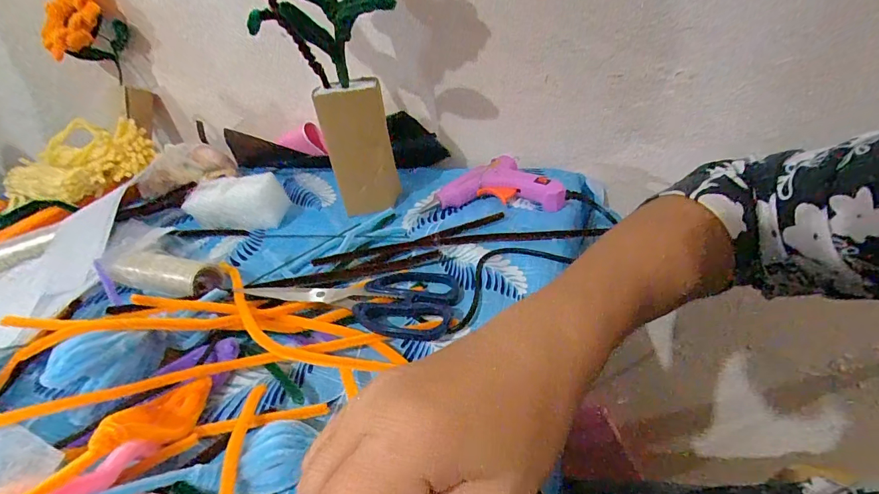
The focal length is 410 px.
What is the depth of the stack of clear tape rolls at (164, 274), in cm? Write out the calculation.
Endpoints: (101, 263), (226, 284)
Actual size ≈ 12.2 cm
Size in the image = √((226 − 101)² + (284 − 263)²) = 127 px
Distance = focal length × actual size ÷ size in the image = 410 × 12.2 ÷ 127 = 39.4 cm
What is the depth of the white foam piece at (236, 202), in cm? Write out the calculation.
Endpoints: (183, 210), (289, 198)
Actual size ≈ 12.5 cm
Size in the image = √((289 − 183)² + (210 − 198)²) = 107 px
Distance = focal length × actual size ÷ size in the image = 410 × 12.5 ÷ 107 = 47.9 cm
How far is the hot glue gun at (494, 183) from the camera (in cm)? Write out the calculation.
Endpoints: (432, 195), (566, 196)
Actual size ≈ 14.3 cm
Size in the image = √((566 − 432)² + (196 − 195)²) = 134 px
Distance = focal length × actual size ÷ size in the image = 410 × 14.3 ÷ 134 = 43.8 cm
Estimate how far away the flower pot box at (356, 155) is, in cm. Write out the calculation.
Endpoints: (351, 79), (384, 210)
Actual size ≈ 14.8 cm
Size in the image = √((384 − 351)² + (210 − 79)²) = 135 px
Distance = focal length × actual size ÷ size in the image = 410 × 14.8 ÷ 135 = 44.9 cm
